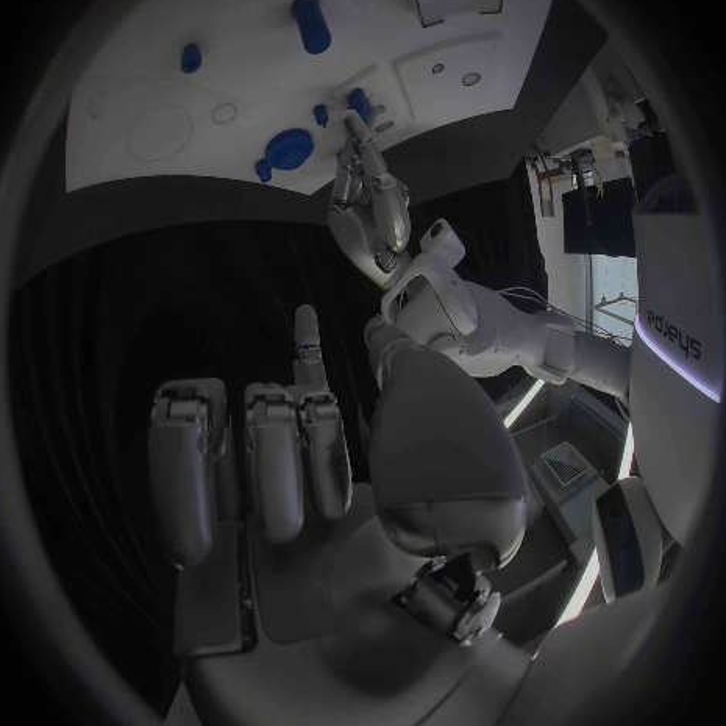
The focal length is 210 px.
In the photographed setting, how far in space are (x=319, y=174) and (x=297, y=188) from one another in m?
0.048

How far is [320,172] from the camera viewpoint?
0.299 m

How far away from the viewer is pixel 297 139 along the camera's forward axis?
18.6 centimetres

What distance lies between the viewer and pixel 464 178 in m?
0.502

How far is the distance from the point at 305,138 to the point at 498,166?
0.555m

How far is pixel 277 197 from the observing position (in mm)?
326

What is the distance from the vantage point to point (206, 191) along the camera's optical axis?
8.02 inches

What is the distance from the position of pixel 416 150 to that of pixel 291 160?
246 mm

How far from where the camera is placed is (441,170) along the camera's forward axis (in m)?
0.430

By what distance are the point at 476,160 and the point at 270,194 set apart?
47.5 centimetres

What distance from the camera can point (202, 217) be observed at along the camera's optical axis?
0.256 meters

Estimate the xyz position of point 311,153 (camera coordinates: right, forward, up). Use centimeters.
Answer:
(-7.0, 23.8, 23.9)

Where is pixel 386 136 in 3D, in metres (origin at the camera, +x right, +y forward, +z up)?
(0.038, 0.246, 0.272)

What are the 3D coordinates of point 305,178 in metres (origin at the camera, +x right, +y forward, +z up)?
(-0.096, 0.300, 0.253)

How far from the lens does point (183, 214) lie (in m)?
0.215

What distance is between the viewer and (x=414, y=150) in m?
0.314
